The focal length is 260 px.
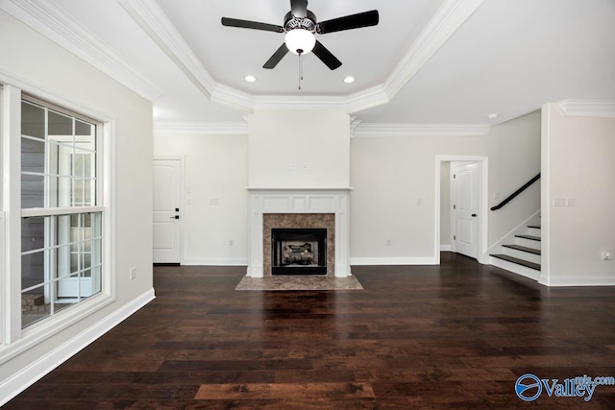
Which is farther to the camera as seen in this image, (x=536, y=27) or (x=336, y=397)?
(x=536, y=27)

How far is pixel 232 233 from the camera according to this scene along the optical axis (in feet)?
15.8

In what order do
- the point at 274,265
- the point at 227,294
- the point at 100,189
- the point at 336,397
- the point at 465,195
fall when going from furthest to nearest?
the point at 465,195
the point at 274,265
the point at 227,294
the point at 100,189
the point at 336,397

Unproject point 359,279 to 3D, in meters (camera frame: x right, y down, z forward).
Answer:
(0.81, 1.16, 3.96)

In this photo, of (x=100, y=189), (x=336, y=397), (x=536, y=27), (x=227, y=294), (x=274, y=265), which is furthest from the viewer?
(x=274, y=265)

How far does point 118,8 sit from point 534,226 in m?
6.57

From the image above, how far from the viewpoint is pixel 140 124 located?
3010 millimetres

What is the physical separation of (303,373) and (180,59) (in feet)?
10.2

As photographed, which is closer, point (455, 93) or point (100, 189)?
point (100, 189)

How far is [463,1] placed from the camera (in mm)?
1932

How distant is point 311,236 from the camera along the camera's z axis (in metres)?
4.21

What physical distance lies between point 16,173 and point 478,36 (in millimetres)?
3609

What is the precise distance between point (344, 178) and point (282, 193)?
1.01 meters

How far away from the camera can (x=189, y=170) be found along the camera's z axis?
15.7 feet

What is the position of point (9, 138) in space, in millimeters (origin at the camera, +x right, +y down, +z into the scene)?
(-1906, -424, 1642)

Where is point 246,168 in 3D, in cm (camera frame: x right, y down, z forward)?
(-114, -68, 480)

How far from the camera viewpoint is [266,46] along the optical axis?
2.67m

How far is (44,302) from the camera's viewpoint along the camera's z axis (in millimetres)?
2029

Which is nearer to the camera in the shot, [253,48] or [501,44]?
[501,44]

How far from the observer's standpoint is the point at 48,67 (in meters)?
1.90

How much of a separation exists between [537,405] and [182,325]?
9.32 ft

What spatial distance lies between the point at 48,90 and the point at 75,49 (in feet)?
1.55

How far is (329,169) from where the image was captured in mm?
4098
